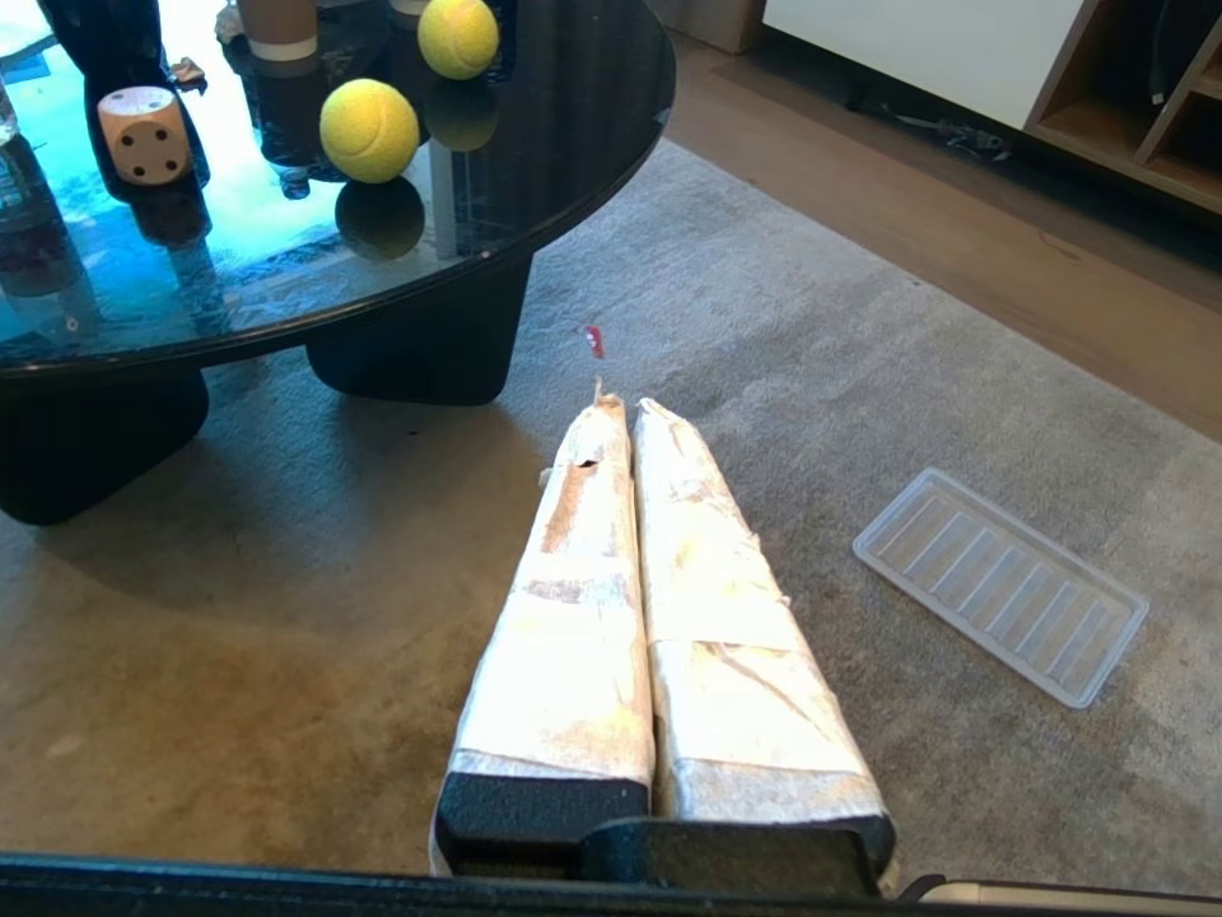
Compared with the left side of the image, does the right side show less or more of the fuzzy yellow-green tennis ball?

Less.

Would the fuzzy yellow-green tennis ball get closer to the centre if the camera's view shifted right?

No.

